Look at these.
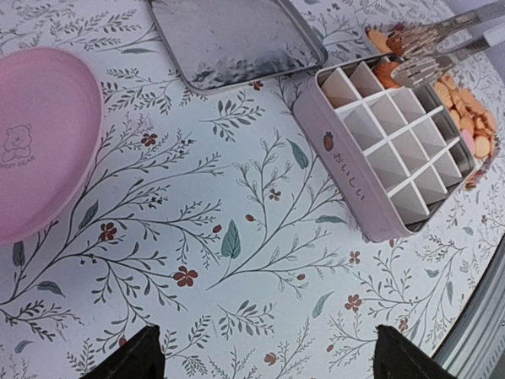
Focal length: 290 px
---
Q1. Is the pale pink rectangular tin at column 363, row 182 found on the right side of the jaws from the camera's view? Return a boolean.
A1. true

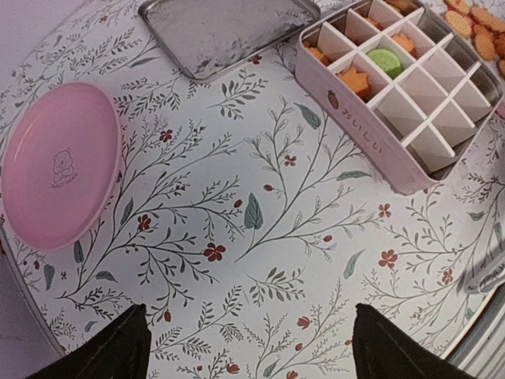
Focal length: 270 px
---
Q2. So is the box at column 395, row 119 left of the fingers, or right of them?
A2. right

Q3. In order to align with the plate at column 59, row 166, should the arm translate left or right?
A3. left

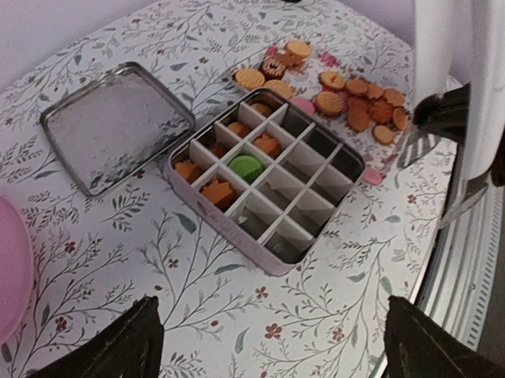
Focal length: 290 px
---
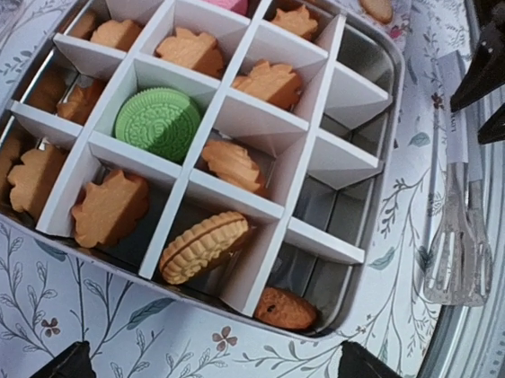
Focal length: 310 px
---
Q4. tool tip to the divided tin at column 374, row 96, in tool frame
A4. right by 9.0 centimeters, then up by 8.0 centimeters, then forward by 10.0 centimeters

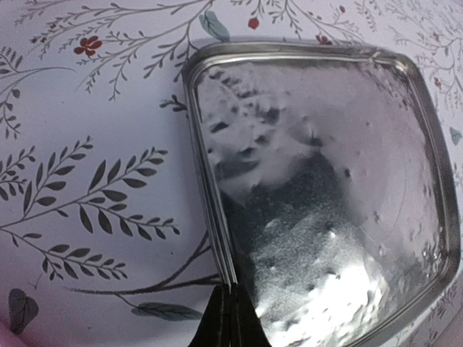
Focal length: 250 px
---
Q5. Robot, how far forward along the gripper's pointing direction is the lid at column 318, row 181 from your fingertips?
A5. 4.1 centimeters

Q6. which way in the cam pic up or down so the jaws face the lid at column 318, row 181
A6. up

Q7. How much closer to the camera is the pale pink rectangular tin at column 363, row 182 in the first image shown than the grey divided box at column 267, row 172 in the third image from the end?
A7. 7.8 centimeters

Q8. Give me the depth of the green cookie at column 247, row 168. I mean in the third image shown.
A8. 34.1 centimeters

